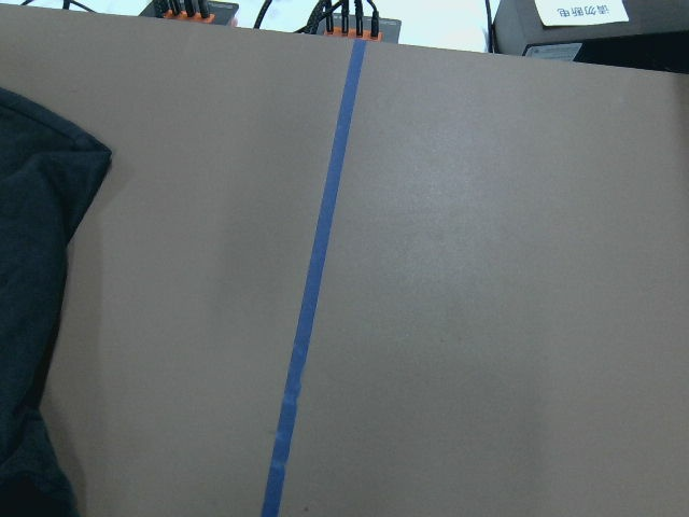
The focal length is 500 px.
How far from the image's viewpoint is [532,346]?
321 millimetres

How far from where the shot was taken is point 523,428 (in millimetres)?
305

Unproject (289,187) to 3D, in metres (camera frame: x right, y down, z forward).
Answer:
(-0.041, -0.050, 0.363)

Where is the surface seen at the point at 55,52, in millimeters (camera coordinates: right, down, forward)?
(-239, -169, 409)

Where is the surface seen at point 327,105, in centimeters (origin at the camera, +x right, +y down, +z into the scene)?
(-1.4, -11.8, 38.5)

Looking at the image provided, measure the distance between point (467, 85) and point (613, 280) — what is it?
0.18 m

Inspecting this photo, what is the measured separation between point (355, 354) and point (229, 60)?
255 millimetres

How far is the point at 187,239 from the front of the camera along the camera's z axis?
0.35 metres

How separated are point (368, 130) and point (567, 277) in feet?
0.58

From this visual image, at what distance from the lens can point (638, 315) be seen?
32.7 cm

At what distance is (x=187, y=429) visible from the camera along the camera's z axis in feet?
1.01

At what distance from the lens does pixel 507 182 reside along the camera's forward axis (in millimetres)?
361

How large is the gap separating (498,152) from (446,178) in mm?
46

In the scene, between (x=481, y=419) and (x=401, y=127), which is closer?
(x=481, y=419)

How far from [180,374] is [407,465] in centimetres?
15.3

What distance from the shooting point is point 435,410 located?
1.014 feet

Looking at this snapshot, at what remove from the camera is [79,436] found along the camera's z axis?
30.9 cm

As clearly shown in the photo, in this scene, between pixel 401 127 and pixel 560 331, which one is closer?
pixel 560 331

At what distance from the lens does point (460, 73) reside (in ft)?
1.29

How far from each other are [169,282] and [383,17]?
377 millimetres

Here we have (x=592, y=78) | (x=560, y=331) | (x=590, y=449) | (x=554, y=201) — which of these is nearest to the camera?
(x=590, y=449)

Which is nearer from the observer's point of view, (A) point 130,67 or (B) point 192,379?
(B) point 192,379

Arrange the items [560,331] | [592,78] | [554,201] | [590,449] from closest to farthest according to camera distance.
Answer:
[590,449] < [560,331] < [554,201] < [592,78]
